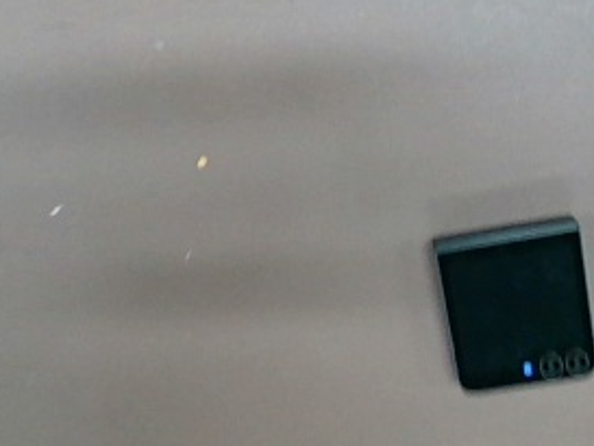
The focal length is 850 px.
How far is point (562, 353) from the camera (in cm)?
42.9
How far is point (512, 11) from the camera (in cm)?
39.9
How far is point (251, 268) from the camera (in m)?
0.441
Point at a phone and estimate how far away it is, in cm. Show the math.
Location: (514, 288)
Edges: (504, 226), (530, 383)
Size in the image = sqrt((530 - 504)^2 + (383 - 226)^2) = 159 px
Real size ≈ 8.4 cm
Depth = focal length * real size / size in the image = 850 * 8.4 / 159 = 44.9 cm
